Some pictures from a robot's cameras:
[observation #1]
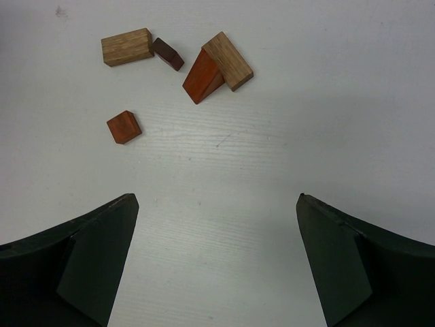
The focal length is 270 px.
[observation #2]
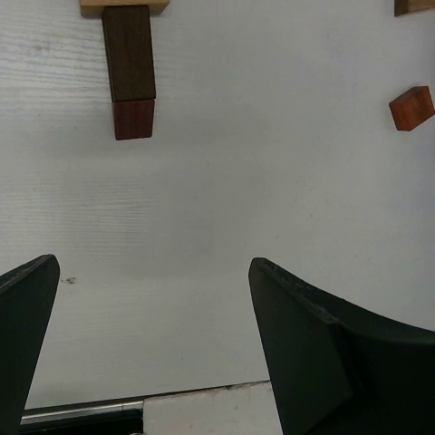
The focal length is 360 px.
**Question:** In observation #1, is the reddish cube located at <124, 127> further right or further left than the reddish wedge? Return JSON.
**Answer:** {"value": "left"}

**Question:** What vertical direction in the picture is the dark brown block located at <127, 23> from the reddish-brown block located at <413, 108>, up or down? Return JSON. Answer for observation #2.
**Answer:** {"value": "up"}

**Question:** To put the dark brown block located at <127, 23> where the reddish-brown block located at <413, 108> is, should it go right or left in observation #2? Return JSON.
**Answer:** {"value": "right"}

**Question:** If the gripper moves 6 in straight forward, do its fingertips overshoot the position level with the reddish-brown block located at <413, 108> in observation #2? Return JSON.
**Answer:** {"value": false}

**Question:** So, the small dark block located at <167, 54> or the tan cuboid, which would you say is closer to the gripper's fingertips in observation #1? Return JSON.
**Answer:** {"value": "small dark block"}

